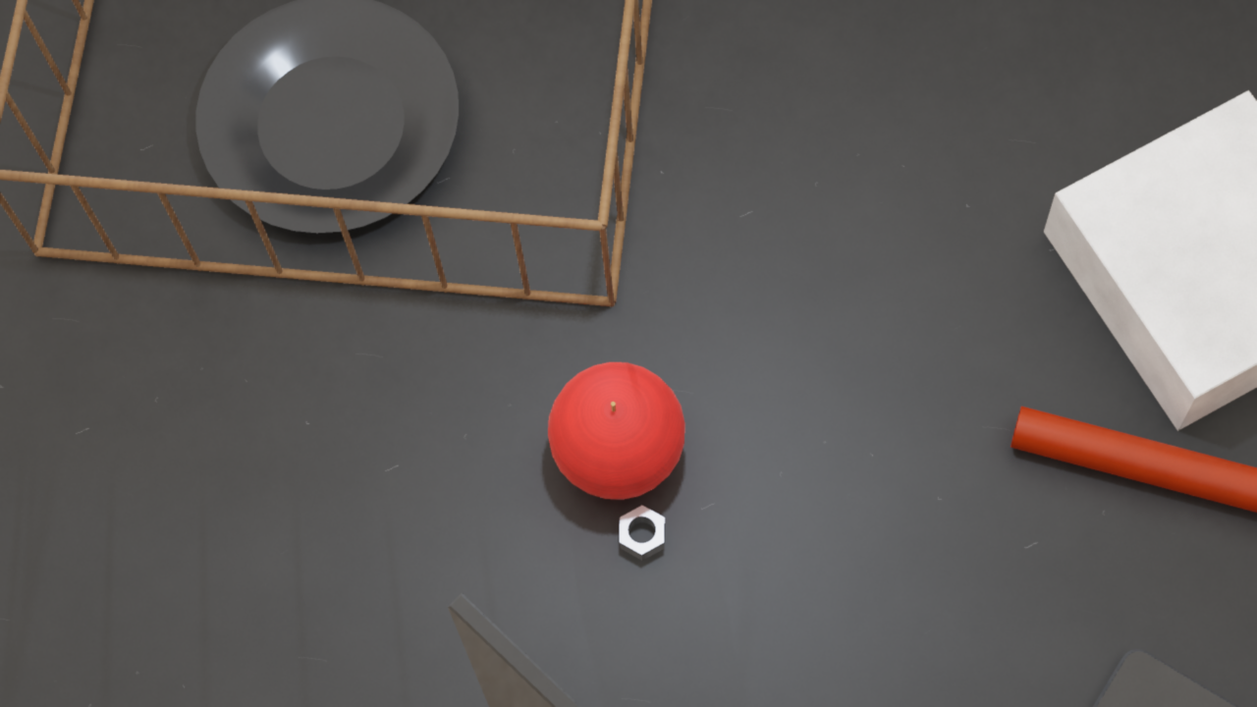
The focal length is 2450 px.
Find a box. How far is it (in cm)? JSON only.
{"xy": [1175, 257], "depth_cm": 142.1}
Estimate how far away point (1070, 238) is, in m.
1.452
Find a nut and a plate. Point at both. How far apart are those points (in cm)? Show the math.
Nut: at (641, 517), depth ~ 142.8 cm
Plate: at (328, 110), depth ~ 153.6 cm
Gap in the image plane ~ 31.6 cm
Depth gap = 153.6 - 142.8 = 10.8 cm
Distance = sqrt(gap in the image plane**2 + depth gap**2) = sqrt(31.6**2 + 10.8**2) = 33.4 cm
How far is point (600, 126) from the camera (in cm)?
152.9
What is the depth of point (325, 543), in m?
1.440
